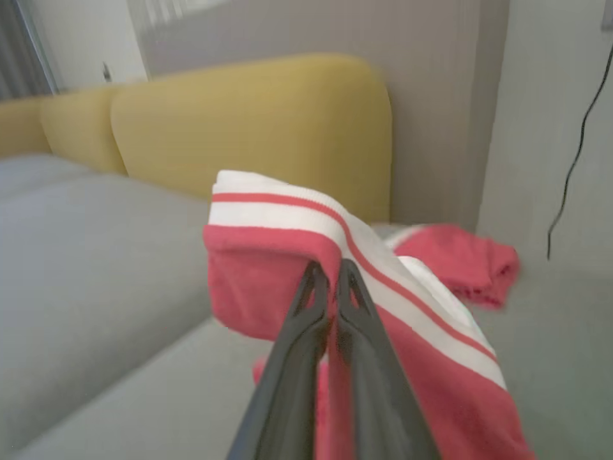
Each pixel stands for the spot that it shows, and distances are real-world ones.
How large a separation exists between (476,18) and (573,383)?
0.699 m

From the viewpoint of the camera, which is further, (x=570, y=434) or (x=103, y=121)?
(x=103, y=121)

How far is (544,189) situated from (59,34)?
9.573 feet

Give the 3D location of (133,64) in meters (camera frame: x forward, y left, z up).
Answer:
(1.653, 0.876, 0.838)

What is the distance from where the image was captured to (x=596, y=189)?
0.774 meters

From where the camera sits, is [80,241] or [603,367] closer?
[603,367]

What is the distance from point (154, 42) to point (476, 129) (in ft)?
4.714

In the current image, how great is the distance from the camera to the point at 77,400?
409 millimetres

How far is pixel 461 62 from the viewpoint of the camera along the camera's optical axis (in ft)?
2.228

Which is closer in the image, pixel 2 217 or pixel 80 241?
pixel 80 241

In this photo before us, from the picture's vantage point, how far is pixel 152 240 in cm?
67.4

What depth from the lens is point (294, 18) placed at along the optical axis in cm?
92.7

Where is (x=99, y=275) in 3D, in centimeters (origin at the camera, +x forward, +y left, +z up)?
(57.2, 36.7, -8.2)

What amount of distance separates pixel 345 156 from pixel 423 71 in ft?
0.989

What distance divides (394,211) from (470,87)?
0.378 m

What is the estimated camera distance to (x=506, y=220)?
975 millimetres

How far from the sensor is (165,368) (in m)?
0.357

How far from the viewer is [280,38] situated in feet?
3.248

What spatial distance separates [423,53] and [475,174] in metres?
0.354

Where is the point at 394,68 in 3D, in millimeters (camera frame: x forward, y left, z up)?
(785, -222, 408)

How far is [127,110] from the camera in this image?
1.208 m

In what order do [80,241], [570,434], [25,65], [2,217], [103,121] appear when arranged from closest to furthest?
[570,434] → [80,241] → [2,217] → [103,121] → [25,65]

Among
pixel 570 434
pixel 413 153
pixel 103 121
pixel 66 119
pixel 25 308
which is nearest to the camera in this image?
pixel 570 434
